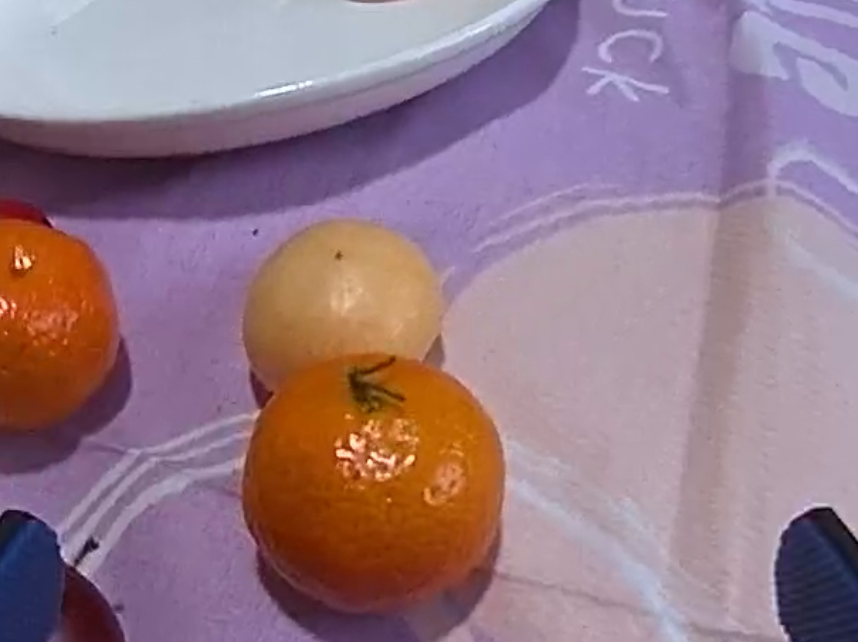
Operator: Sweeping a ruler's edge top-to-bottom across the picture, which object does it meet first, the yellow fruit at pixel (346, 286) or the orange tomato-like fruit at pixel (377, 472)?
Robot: The yellow fruit.
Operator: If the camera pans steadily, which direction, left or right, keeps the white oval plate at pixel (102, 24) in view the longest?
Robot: Left.
